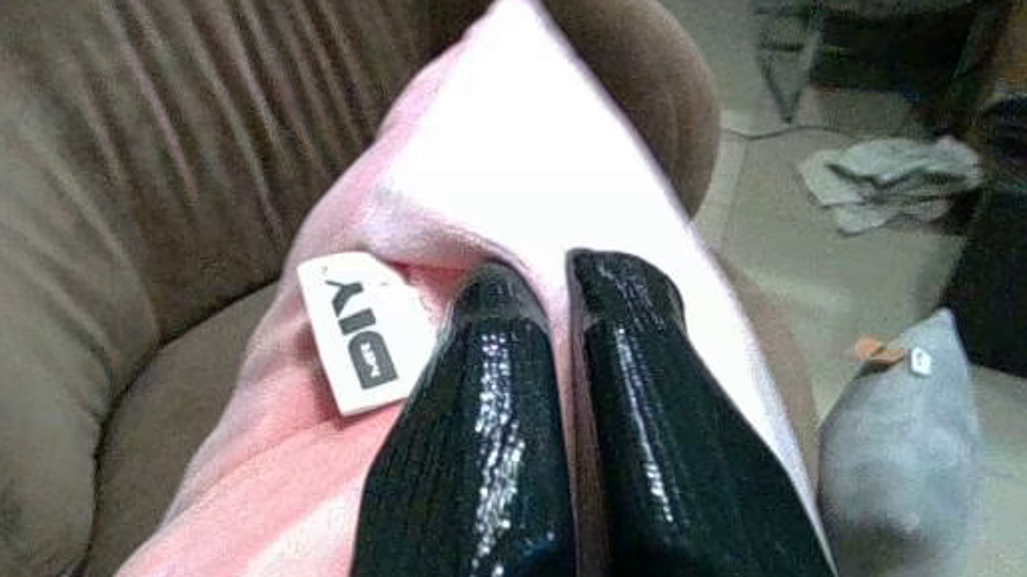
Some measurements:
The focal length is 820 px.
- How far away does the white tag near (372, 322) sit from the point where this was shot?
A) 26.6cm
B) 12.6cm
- B
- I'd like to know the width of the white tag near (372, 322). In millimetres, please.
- 18mm.
